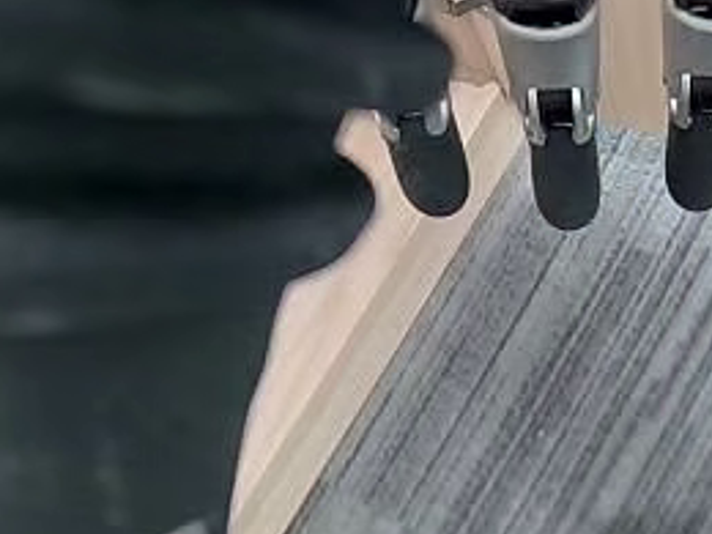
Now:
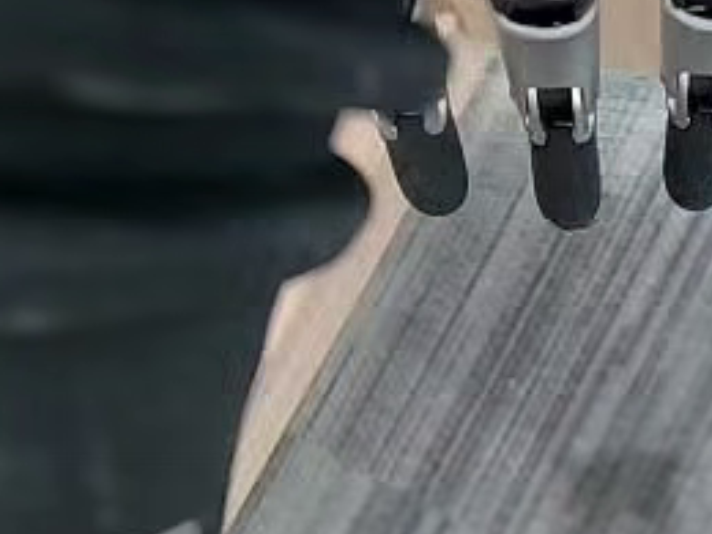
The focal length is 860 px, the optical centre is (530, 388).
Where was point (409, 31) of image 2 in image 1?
on the gripper
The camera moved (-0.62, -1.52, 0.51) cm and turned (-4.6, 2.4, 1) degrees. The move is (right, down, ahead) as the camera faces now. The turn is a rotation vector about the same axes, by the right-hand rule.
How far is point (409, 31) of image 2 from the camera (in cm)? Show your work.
Match in image 1: it moves with the camera, so can't triangulate
Depth ≈ 6.2 cm
